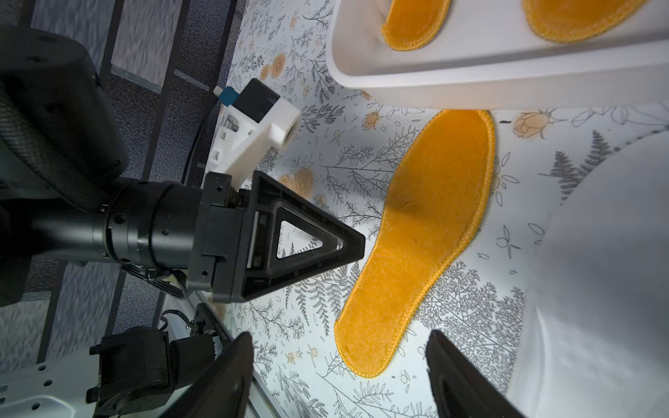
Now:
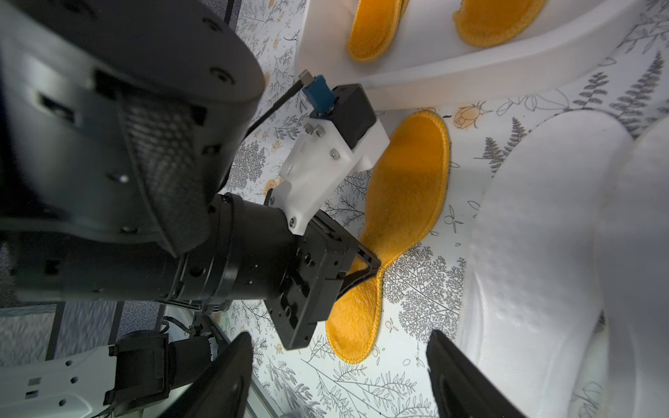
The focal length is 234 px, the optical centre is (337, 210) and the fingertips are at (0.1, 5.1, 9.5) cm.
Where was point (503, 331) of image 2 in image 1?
[570, 379]
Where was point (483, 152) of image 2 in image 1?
[551, 168]
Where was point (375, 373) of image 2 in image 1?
[403, 401]
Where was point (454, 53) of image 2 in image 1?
[521, 46]
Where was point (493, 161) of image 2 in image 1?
[565, 180]
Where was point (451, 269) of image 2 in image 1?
[503, 300]
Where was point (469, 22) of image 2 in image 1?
[544, 11]
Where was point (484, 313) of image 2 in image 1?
[546, 356]
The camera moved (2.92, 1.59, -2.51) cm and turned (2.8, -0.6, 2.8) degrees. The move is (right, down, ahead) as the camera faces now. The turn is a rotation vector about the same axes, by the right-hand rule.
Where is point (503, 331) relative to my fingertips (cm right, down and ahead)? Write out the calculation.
Same point in image 1: (570, 379)
Lens distortion: small
With the camera's turn undone = (570, 379) rotated by (-2.8, 0.6, -2.8) degrees = (592, 387)
Parallax in x = 592 - 503 = 89 px
Pixels from centre = 592 - 337 = 255 px
Depth = (focal length × move right - pixels from centre × move ahead) / parallax = (234 × 2.92 - 255 × (-2.51)) / 89 = (683.28 - (-640.05)) / 89 = 1323.33 / 89 = 14.9 cm
Right of the camera ≈ 10.6 cm
Down from the camera ≈ 7.1 cm
From the fingertips = (right, down, depth) - fingertips = (10.6, 7.1, 14.9) - (0.1, 5.1, 9.5) = (10.5, 2.0, 5.4) cm
Would the fingertips close on that exact spot? no
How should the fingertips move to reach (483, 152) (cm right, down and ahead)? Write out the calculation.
Same point in image 1: (551, 168)
Lens distortion: small
With the camera's turn undone = (551, 168) rotated by (-2.8, 0.6, -2.8) degrees = (552, 169)
Parallax in x = 552 - 483 = 69 px
Pixels from centre = 552 - 337 = 215 px
Depth = (focal length × move right - pixels from centre × move ahead) / parallax = (234 × 2.92 - 215 × (-2.51)) / 69 = (683.28 - (-539.65)) / 69 = 1222.93 / 69 = 17.7 cm
Right of the camera ≈ 11.0 cm
Down from the camera ≈ -4.2 cm
From the fingertips = (right, down, depth) - fingertips = (11.0, -4.2, 17.7) - (0.1, 5.1, 9.5) = (10.9, -9.3, 8.2) cm
Would the fingertips close on that exact spot? no
